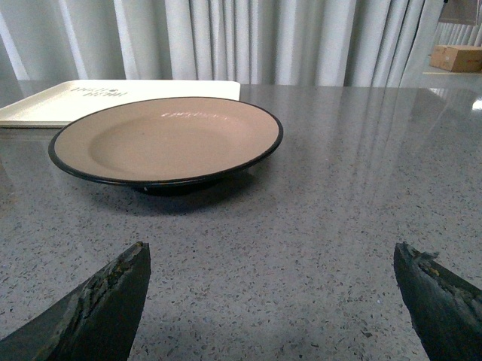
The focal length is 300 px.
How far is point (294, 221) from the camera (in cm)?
25.2
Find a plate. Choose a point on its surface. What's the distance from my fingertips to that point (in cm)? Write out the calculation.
Where the fingertips would meet: at (264, 251), depth ≈ 10.0 cm
Plate: at (169, 142), depth ≈ 35.0 cm
Ahead = object depth - fingertip depth = 35.0 - 10.0 = 25.0 cm
Right of the fingertips ≈ -9.1 cm
Down from the fingertips ≈ -7.1 cm
Distance = √(ahead² + right² + down²) = √(25.0² + (-9.1)² + (-7.1)²) = 27.5 cm
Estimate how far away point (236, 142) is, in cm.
33.7
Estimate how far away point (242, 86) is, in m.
0.67
